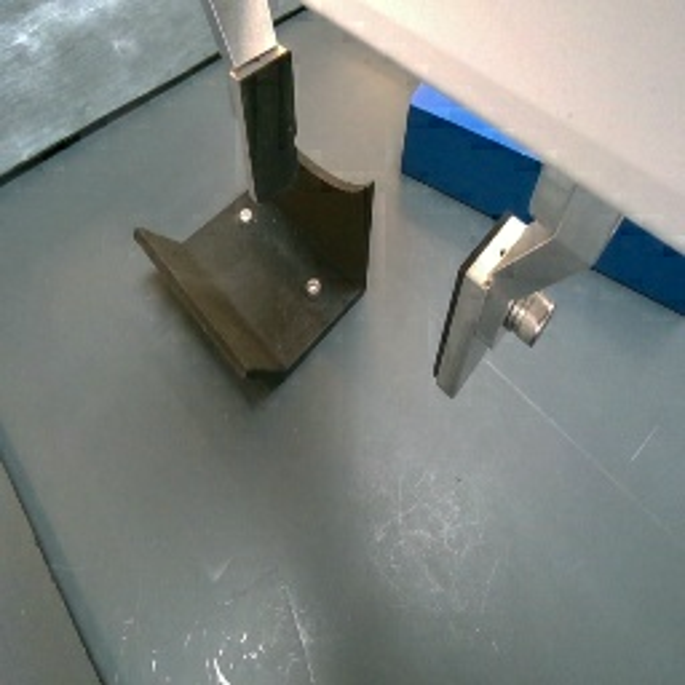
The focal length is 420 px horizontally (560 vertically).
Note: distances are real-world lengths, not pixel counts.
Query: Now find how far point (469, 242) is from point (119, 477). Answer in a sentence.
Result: Point (119, 477) and point (469, 242) are 274 mm apart.
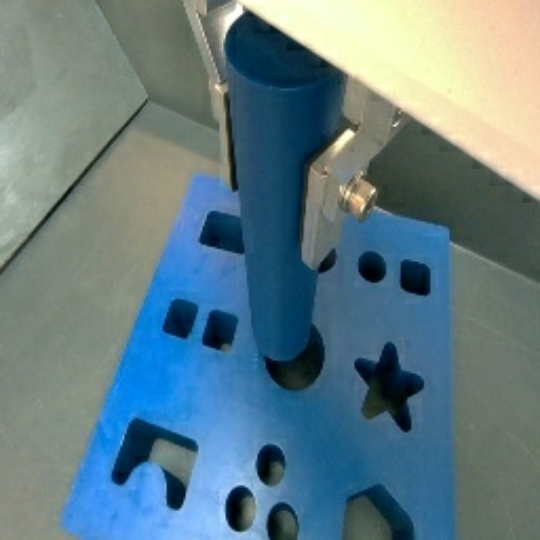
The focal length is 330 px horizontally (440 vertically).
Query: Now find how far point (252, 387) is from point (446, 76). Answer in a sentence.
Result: Point (446, 76) and point (252, 387) are 193 mm apart.
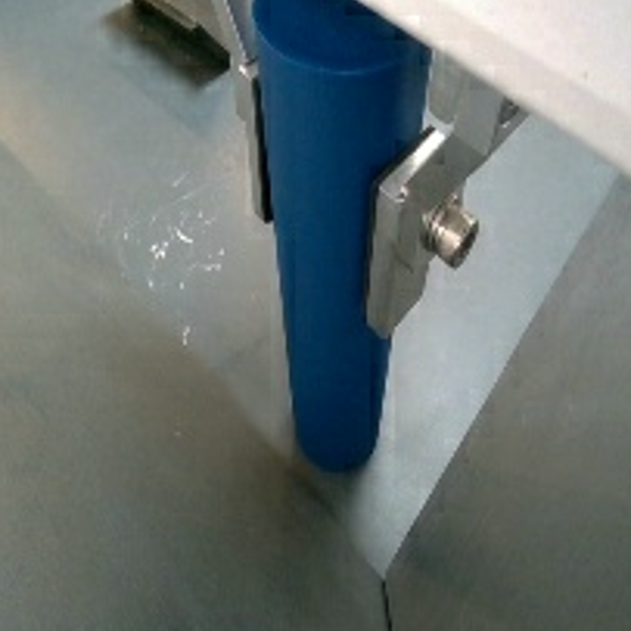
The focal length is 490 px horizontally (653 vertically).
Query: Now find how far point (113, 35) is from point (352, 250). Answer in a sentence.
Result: Point (352, 250) and point (113, 35) are 341 mm apart.
